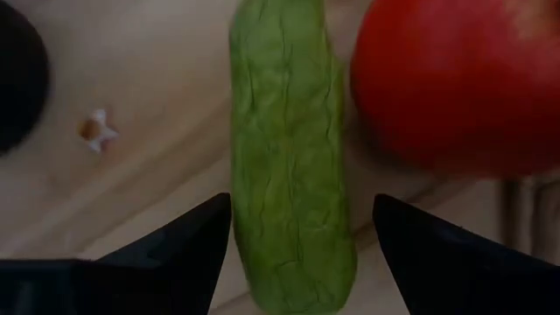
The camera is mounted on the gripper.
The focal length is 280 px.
How far away from the viewer does the green cucumber at 289,176 sit?
(1) 79 mm (2) 55 mm
-> 1
Quick one: depth of the spot at pixel 104,76?
(1) 126 mm (2) 56 mm (3) 37 mm (4) 84 mm
-> 1
Roughly how far is the spot at pixel 264,248 from the spot at pixel 171,128 in the actual scene?
(1) 505 mm (2) 137 mm (3) 263 mm (4) 72 mm
-> 4
Find the depth of the spot at pixel 525,227.
(1) 79 mm (2) 112 mm
-> 2
the depth at the spot at pixel 332,225?
(1) 19 mm (2) 80 mm (3) 39 mm (4) 9 mm
-> 2
